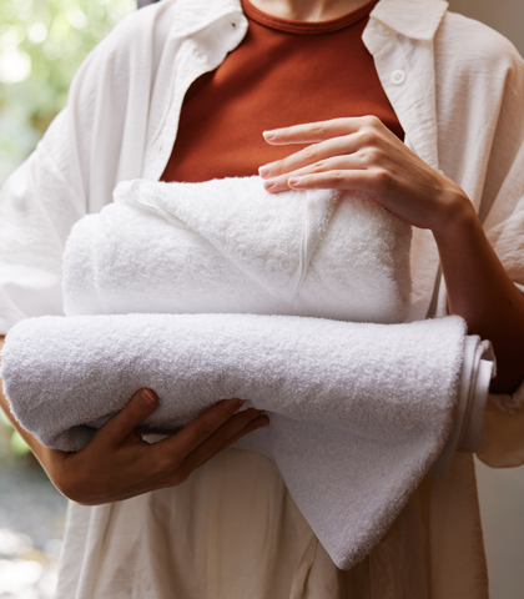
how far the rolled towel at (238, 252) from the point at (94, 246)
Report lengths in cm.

roughly 12.8 cm

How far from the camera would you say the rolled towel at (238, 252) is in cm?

roughly 60.6 cm

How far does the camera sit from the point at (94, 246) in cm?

roughly 64.8 cm

